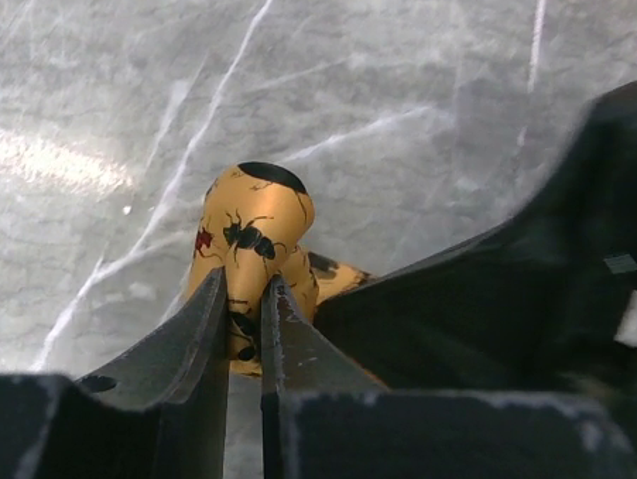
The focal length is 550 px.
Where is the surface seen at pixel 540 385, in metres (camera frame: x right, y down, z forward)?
(0.050, 0.033, 0.130)

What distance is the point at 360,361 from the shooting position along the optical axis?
182 mm

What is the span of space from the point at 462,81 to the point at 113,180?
0.488ft

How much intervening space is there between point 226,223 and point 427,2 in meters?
0.150

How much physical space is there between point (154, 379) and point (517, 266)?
0.296 ft

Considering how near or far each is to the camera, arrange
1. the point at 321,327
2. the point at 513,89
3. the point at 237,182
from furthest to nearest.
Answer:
the point at 513,89
the point at 321,327
the point at 237,182

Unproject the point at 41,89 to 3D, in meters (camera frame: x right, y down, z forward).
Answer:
(-0.095, -0.052, 0.181)

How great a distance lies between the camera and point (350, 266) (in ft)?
0.713

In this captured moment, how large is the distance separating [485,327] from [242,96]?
119mm

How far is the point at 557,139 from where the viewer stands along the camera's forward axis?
254 millimetres

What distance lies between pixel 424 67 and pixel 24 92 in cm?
15.5

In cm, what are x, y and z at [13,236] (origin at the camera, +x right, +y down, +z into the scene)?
(-10.3, -0.1, 17.8)

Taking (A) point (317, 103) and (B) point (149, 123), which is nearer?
(B) point (149, 123)

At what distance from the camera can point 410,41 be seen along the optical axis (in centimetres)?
22.9

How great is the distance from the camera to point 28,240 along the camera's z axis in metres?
0.180

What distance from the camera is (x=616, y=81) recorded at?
0.265 m

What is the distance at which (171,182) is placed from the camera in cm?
19.6

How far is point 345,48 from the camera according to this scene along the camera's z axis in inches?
8.62

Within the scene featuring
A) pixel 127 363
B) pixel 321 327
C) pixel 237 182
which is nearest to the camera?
pixel 127 363

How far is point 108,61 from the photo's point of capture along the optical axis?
0.618 feet

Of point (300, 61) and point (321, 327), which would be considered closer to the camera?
point (321, 327)

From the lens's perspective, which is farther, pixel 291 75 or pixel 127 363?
pixel 291 75

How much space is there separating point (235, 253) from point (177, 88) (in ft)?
0.307
